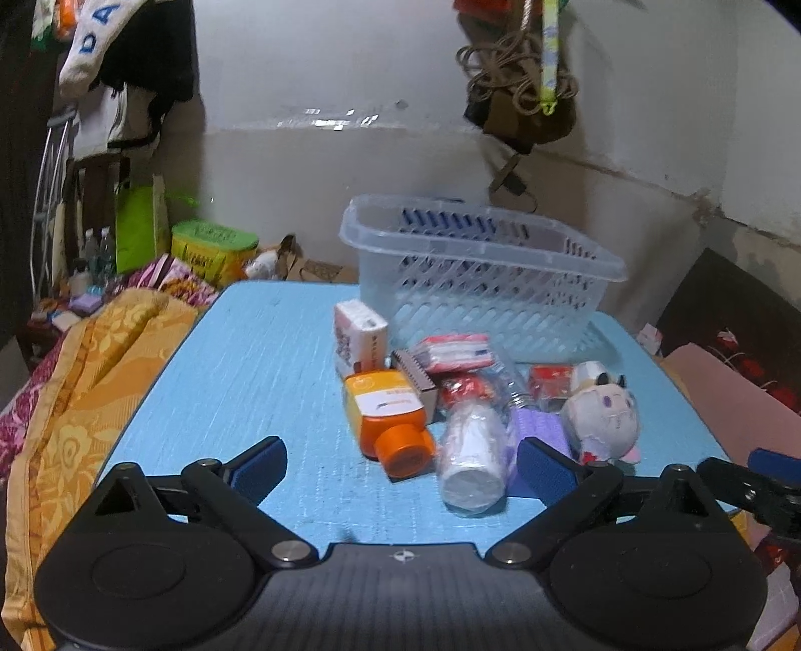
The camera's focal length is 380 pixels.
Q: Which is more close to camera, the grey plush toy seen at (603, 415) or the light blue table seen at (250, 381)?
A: the grey plush toy
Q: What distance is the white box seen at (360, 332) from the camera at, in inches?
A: Estimated at 11.0 in.
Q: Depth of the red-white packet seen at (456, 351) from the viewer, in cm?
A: It's about 29.1 cm away.
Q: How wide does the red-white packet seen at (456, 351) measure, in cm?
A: 3.0 cm
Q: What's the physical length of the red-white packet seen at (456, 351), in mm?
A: Roughly 63 mm.
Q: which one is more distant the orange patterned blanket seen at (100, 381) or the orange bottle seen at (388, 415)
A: I'd go with the orange patterned blanket.
